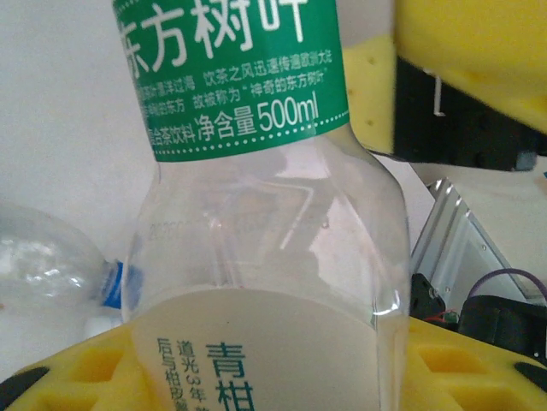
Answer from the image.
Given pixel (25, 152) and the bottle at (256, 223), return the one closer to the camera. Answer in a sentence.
Between pixel (25, 152) and the bottle at (256, 223), the lens is nearest to the bottle at (256, 223).
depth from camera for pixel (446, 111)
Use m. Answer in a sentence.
In camera coordinates, pixel (446, 111) has a depth of 0.152 m.
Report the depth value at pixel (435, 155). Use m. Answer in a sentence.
The range from the camera to pixel (435, 155) is 0.160 m.
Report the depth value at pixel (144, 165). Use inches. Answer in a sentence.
The camera is separated from pixel (144, 165) by 11.5 in.
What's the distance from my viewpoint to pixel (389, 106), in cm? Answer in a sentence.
Relative to the camera, pixel (389, 106) sits at a depth of 15.7 cm.
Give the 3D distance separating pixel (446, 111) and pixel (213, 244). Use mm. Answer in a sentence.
The Euclidean distance from pixel (446, 111) to pixel (213, 244) measures 137 mm.
